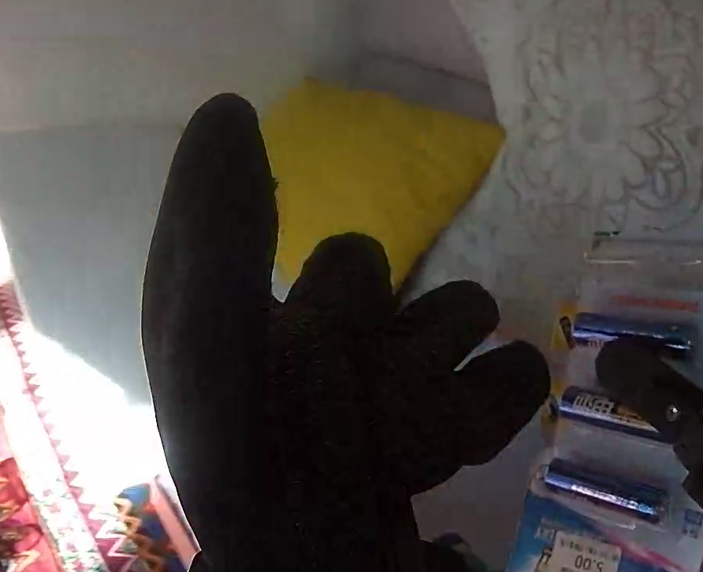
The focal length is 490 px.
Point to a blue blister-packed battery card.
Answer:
(630,440)

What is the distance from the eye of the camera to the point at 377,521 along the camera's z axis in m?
0.084

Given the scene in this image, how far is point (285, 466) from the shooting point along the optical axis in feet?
0.288

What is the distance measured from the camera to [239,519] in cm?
8.1

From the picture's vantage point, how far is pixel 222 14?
512mm

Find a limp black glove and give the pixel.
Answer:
[323, 393]

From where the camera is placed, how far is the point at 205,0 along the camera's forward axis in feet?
1.605

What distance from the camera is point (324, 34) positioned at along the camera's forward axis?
0.598 meters

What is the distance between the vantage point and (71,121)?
0.483m
